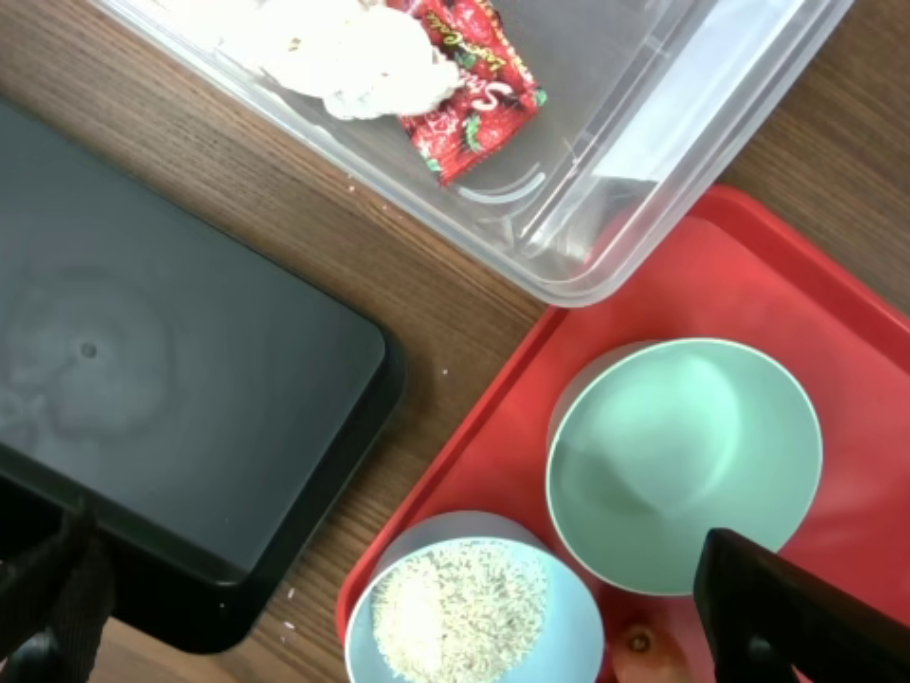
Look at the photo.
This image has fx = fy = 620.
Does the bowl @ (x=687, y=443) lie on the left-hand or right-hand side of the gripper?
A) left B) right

B

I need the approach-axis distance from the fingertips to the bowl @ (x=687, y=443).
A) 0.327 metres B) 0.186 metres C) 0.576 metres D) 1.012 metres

B

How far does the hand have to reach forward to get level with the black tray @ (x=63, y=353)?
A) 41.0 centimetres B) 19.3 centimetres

B

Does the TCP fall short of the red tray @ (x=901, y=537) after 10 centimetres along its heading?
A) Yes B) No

A

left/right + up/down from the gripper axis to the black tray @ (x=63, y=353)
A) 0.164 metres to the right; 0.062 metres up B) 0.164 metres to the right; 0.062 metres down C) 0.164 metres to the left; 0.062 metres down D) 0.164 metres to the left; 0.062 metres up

C

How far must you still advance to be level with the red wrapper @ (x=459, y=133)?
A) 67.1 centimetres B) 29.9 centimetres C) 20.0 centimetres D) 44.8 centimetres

C

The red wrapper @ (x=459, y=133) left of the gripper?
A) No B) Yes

A

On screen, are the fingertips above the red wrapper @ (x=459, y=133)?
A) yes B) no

B

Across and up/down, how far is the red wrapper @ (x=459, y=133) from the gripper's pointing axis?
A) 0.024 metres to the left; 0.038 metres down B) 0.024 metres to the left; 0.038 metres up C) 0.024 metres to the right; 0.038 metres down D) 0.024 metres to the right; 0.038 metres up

D

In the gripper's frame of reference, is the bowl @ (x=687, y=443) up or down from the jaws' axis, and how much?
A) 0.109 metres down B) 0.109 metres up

A

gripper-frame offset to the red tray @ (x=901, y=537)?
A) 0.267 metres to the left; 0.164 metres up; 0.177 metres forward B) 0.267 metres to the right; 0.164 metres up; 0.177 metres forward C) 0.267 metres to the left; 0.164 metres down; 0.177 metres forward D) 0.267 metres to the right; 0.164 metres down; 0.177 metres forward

D

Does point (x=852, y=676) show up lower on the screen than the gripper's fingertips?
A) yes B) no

A

